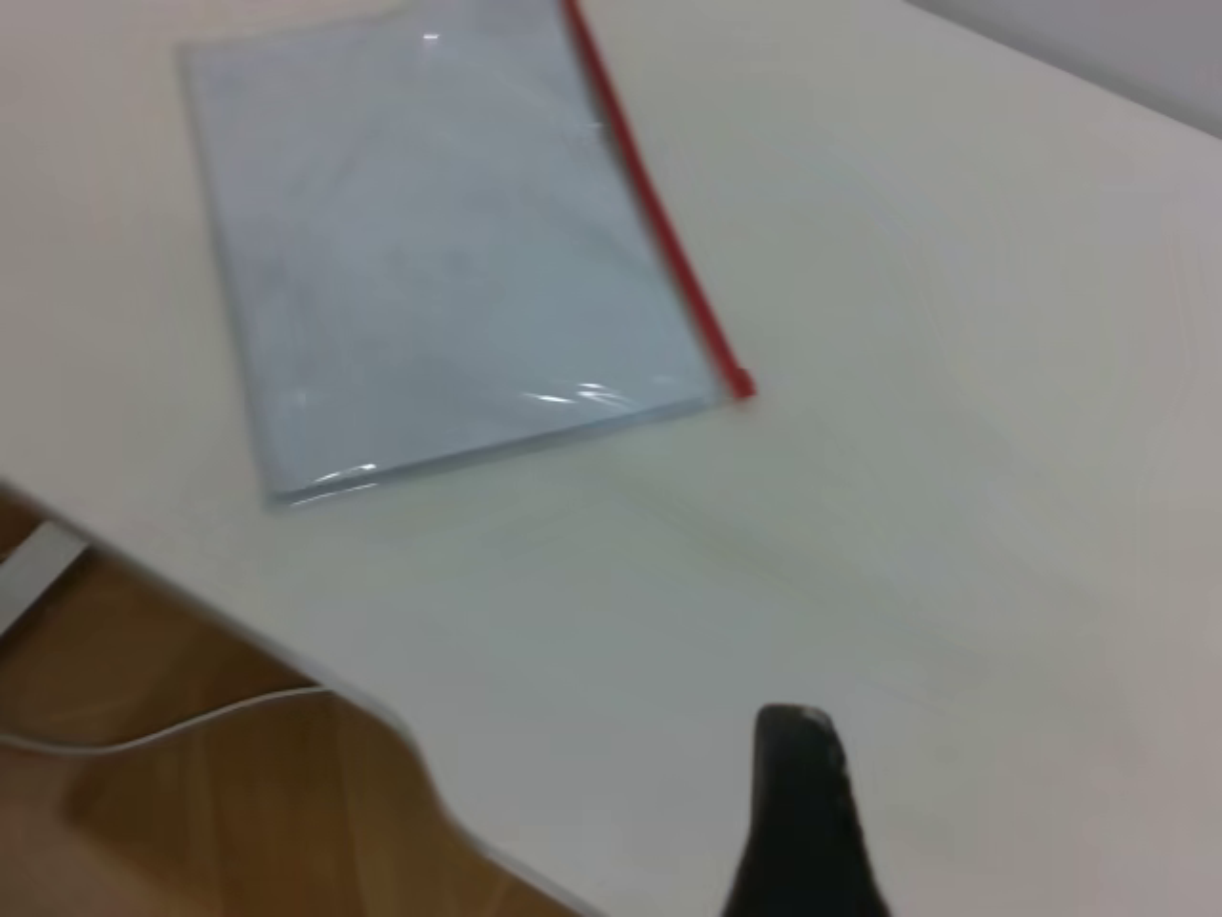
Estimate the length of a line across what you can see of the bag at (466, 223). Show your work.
Actual span ~ 23.1 cm
Edge pixels: (224, 279), (646, 182)
Apparent span = sqrt((646 - 224)**2 + (279 - 182)**2) = 433 px
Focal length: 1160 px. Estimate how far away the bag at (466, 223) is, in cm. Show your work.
Depth = focal length * actual span / apparent span = 1160 * 23.1 / 433 = 61.9 cm
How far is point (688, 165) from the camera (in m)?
0.657
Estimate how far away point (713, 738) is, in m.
0.484
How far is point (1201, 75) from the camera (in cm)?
72.3
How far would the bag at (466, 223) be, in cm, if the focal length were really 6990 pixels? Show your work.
Depth = focal length * actual span / apparent span = 6990 * 23.1 / 433 = 372.9 cm
